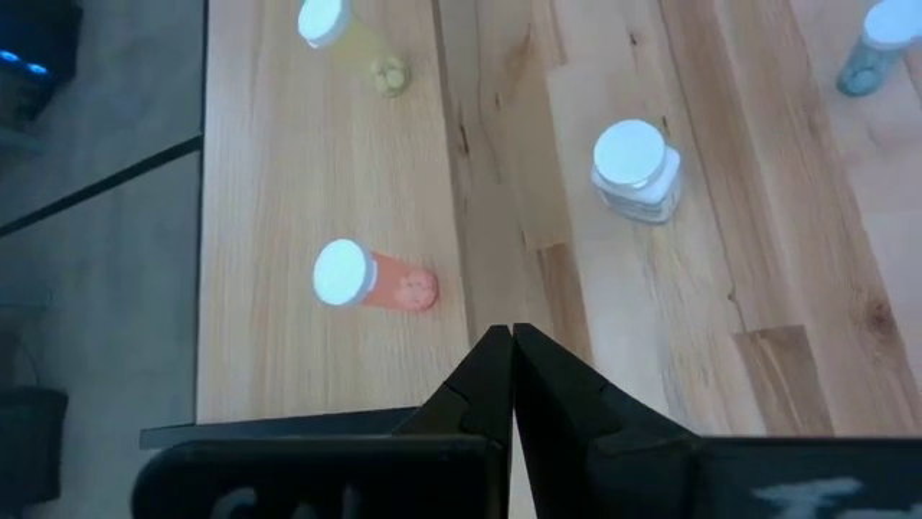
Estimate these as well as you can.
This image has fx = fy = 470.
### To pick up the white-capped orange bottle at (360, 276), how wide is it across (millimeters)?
roughly 21 mm

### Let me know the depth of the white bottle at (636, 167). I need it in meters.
About 0.265 m from the camera.

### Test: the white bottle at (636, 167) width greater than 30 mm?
yes

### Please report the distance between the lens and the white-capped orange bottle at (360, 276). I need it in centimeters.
About 18.0 cm from the camera.

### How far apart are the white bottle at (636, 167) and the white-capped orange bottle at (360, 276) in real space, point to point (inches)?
About 6.8 in.

